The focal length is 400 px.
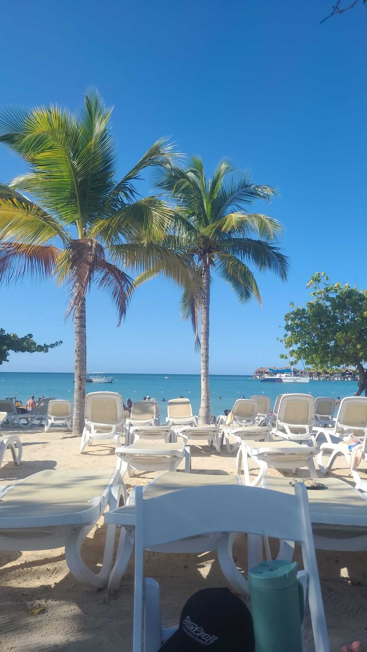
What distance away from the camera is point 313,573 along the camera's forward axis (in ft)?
4.11

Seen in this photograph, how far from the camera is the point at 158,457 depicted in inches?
178

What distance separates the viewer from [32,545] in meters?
2.17

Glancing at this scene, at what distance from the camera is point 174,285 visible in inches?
440

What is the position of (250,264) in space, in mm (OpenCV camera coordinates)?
(2227, -2057, 13250)

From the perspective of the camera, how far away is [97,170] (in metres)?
9.71

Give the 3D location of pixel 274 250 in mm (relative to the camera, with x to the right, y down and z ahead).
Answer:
(2930, -2435, 12852)

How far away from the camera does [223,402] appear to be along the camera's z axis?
41062 millimetres

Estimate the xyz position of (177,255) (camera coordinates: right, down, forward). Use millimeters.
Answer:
(-160, -1799, 10086)

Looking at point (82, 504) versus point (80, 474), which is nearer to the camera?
point (82, 504)

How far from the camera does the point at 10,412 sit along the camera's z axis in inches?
462

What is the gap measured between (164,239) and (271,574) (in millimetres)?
9669

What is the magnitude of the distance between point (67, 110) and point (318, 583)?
10398 millimetres

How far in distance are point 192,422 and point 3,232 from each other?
20.0ft

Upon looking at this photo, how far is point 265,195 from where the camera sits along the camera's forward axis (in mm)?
12828

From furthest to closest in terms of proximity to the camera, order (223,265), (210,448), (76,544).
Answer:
(223,265)
(210,448)
(76,544)

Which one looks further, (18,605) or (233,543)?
(233,543)

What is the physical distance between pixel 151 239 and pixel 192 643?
8.72 meters

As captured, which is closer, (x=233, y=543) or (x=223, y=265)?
(x=233, y=543)

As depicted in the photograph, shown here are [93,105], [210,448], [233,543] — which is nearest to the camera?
[233,543]

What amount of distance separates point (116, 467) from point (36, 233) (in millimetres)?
7354

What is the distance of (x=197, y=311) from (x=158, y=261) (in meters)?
4.82

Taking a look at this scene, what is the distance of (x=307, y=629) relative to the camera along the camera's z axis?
6.36ft
